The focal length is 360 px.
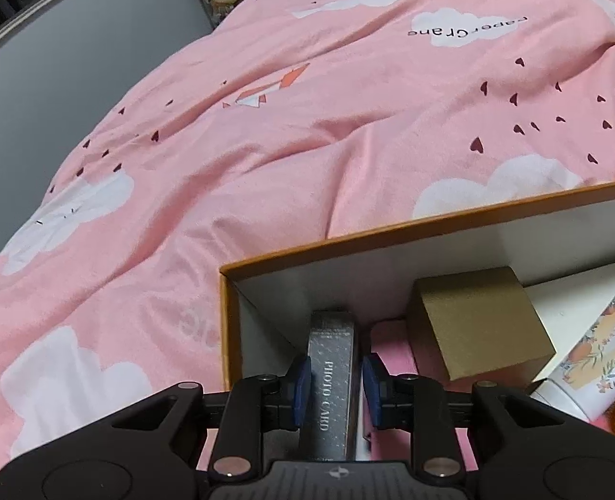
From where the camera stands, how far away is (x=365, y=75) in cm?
35.5

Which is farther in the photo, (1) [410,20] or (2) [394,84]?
(1) [410,20]

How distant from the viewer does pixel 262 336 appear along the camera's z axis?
174mm

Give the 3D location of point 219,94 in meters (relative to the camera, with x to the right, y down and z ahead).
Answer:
(-0.118, -0.205, 0.430)

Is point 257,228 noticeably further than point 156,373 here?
Yes

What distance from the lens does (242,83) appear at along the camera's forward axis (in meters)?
0.431

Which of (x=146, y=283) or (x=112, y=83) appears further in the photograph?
(x=112, y=83)

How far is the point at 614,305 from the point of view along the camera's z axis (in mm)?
149

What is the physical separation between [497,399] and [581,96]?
0.386 metres

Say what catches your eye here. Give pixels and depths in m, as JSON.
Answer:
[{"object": "grey PHOTO CARD box", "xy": [332, 379], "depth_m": 0.171}, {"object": "brown carton", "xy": [480, 319], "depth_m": 0.154}]

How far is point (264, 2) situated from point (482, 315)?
2.618ft

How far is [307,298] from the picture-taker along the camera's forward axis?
0.576ft

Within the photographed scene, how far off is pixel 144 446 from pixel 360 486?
1.74 inches

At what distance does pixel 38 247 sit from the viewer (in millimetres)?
297

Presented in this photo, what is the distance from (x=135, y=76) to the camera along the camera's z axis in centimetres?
132.0

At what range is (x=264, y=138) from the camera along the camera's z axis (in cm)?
28.8

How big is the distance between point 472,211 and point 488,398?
0.256 feet

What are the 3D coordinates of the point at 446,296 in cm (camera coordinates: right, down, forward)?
(6.8, 2.2, 16.5)
